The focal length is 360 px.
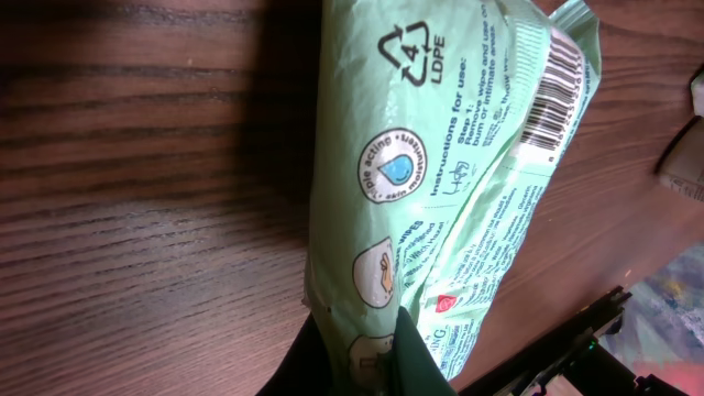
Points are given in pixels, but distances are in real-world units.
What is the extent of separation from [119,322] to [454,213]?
0.09 metres

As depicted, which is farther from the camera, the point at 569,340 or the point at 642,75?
the point at 569,340

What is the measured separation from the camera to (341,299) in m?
0.06

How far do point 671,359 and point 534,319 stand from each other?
2.718 ft

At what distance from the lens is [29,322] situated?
82mm

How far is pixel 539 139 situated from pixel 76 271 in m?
0.11

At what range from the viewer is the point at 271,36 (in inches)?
2.87

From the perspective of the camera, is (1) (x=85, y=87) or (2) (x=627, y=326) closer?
(1) (x=85, y=87)

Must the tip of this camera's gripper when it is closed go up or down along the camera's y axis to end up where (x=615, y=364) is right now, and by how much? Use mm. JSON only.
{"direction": "down", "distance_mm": 160}

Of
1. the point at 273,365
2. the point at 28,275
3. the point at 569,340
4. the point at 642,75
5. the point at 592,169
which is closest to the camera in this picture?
the point at 28,275

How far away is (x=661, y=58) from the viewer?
17.0 centimetres

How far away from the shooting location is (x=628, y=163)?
23.3 centimetres

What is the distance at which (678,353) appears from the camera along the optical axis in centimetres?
85.6

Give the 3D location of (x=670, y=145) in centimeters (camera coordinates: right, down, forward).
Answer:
(23.1, -3.9, 25.7)

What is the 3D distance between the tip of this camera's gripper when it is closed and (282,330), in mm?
53

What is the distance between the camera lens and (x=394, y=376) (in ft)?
0.20

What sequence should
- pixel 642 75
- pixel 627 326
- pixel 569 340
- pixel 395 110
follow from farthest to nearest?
pixel 627 326, pixel 569 340, pixel 642 75, pixel 395 110

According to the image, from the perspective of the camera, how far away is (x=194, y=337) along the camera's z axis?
114 millimetres

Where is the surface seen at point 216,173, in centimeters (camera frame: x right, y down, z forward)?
(-3.2, -0.6, 8.4)

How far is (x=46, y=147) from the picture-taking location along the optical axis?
0.210ft

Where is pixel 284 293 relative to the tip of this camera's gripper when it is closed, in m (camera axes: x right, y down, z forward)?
(-0.023, -0.001, 0.029)

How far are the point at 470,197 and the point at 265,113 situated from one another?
49mm

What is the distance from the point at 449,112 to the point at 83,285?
0.295ft

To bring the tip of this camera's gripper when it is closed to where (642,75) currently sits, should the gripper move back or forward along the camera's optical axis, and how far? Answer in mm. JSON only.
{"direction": "forward", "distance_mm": 75}

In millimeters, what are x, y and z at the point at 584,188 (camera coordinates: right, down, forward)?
(143, -6, 218)

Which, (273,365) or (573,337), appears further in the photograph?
(573,337)
